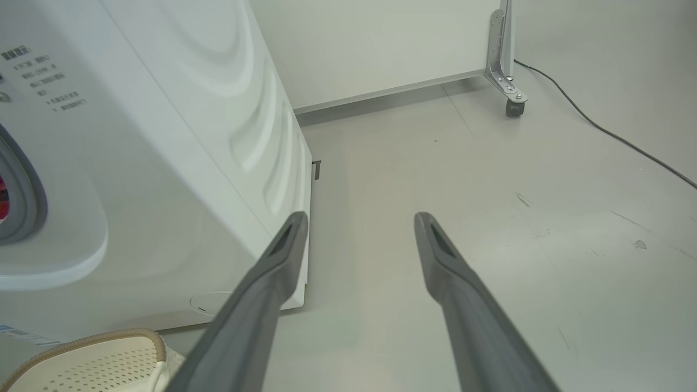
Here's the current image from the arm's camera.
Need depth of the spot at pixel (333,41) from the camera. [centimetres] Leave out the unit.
68.8
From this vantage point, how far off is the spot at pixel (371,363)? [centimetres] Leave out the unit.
39.1
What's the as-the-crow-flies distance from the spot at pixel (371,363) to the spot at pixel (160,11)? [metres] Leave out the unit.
0.481
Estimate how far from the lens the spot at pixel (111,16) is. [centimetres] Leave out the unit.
18.3
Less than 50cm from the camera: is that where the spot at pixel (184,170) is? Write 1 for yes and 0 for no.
1
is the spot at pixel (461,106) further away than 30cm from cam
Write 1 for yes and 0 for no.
1
